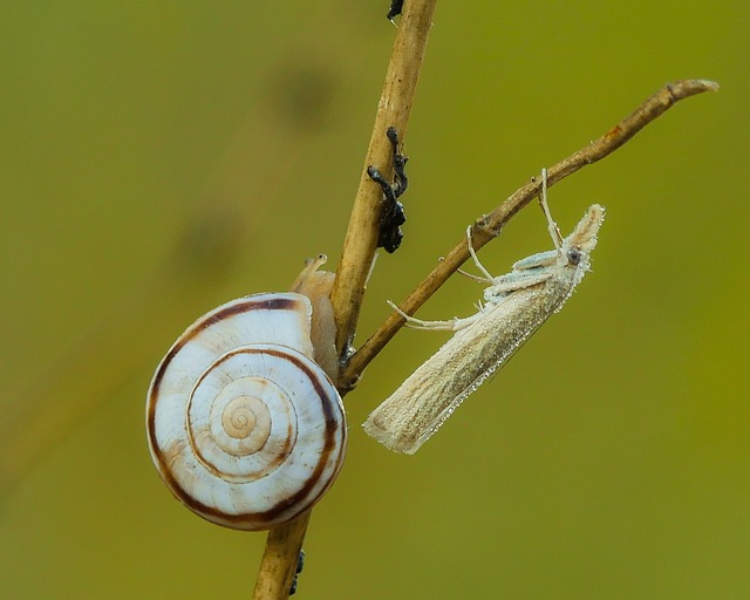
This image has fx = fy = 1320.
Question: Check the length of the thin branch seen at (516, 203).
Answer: 2.7 cm

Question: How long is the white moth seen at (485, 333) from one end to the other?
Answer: 2.2 cm

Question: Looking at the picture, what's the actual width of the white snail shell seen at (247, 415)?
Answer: 1.3 cm

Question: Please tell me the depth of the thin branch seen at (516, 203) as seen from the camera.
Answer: 7.4 cm

